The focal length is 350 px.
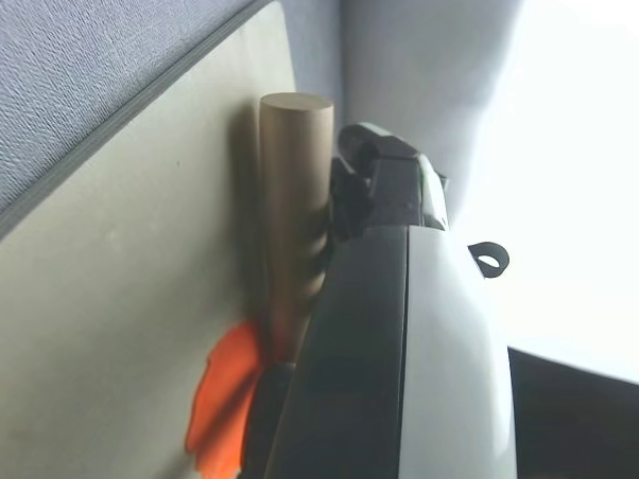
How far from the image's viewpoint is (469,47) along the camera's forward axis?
20.2 cm

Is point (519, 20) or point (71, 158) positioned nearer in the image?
point (71, 158)

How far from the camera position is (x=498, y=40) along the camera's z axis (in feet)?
0.639

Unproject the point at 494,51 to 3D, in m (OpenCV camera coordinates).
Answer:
(0.104, -0.112, 0.200)

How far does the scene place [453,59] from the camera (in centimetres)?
21.0

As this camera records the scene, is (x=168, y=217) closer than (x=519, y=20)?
Yes

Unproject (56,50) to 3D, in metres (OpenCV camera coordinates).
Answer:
(-0.053, -0.038, 0.072)

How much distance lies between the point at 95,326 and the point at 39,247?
0.081 ft

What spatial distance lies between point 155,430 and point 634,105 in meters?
0.313

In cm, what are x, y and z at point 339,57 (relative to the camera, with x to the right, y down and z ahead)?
(1.3, -11.6, 22.4)

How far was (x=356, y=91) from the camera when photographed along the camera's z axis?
243 millimetres

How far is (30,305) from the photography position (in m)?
0.071

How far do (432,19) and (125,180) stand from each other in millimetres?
194

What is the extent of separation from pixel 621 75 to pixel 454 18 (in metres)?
0.110

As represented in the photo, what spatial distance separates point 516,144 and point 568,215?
91 millimetres

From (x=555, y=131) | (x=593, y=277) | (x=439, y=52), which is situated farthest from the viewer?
(x=593, y=277)

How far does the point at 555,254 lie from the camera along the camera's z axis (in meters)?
0.314

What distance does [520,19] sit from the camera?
184mm

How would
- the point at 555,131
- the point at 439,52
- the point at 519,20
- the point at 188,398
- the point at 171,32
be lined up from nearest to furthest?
the point at 171,32
the point at 188,398
the point at 519,20
the point at 439,52
the point at 555,131

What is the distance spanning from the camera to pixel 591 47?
0.189 m

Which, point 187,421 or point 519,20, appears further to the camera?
point 519,20

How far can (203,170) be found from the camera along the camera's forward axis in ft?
0.369
